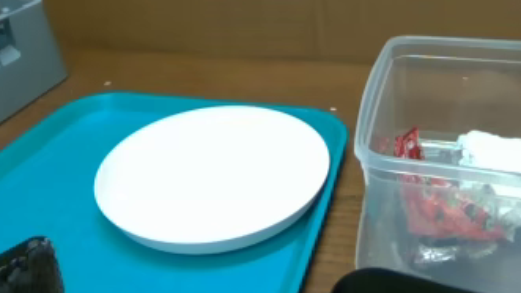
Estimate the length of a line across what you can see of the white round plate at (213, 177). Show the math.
True size ≈ 17.8 cm
Edges: (98, 203), (328, 157)
Size in the image = √((328 − 98)² + (203 − 157)²) = 235 px
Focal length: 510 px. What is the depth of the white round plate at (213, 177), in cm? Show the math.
Depth = focal length × true size ÷ size in the image = 510 × 17.8 ÷ 235 = 38.6 cm
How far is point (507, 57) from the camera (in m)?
0.400
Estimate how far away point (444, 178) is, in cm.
26.0
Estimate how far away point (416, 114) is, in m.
0.428
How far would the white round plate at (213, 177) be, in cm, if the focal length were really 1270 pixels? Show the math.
Depth = focal length × true size ÷ size in the image = 1270 × 17.8 ÷ 235 = 96.2 cm
